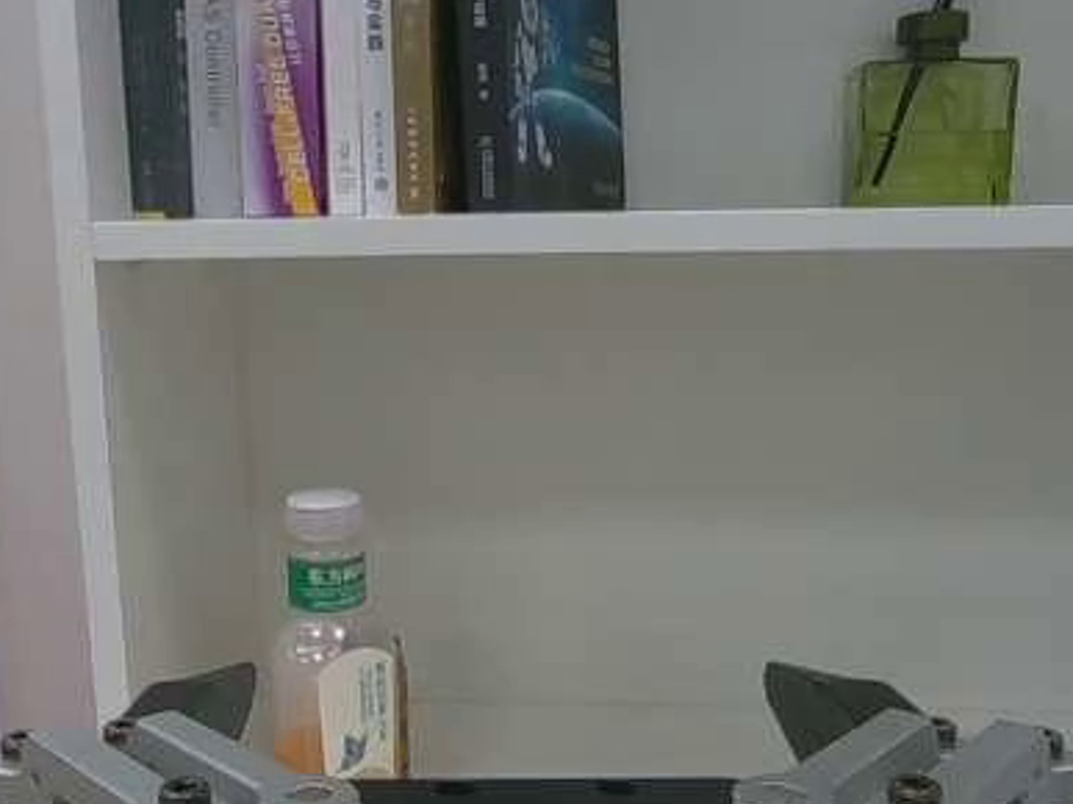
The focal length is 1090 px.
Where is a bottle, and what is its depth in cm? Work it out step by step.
Location: (946, 153)
Endpoints: (852, 106), (1015, 111)
Span in the image = sqrt((1015 - 852)^2 + (111 - 106)^2) = 163 px
Physical span: about 9.5 cm
Depth = focal length * physical span / span in the image = 1090 * 9.5 / 163 = 63.5 cm
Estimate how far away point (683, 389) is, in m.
0.737
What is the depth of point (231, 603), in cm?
72.6
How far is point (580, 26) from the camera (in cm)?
63.1
